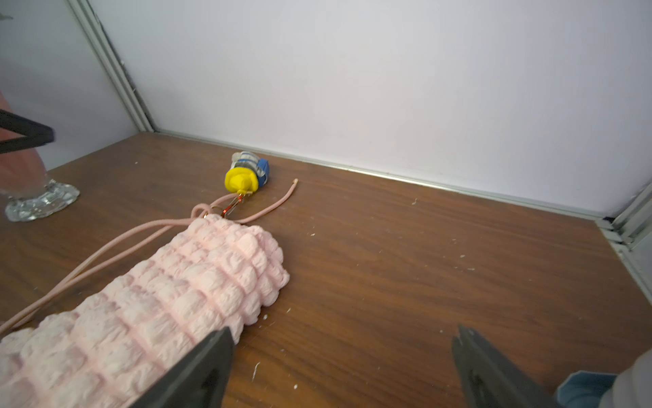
<question>Now determine: the spot at [186, 190] or the spot at [194, 165], which is farther from the camera?</question>
<answer>The spot at [194, 165].</answer>
<question>The spot at [84, 84] nearer to the lens than the decoration seen at [247, 175]?</question>
<answer>No.</answer>
<question>Which lies at the greater depth: the spot at [164, 137] or the spot at [68, 260]?</question>
<answer>The spot at [164, 137].</answer>
<question>The spot at [111, 209] is how far from the camera?</question>
<answer>Approximately 433 mm.</answer>
<question>At what distance from the camera does the spot at [449, 216] appear?</question>
<answer>Approximately 428 mm.</answer>
<question>I need the actual distance from the decoration seen at [247, 175] to the spot at [194, 165], not the on-screen one.</question>
<answer>Approximately 220 mm.</answer>
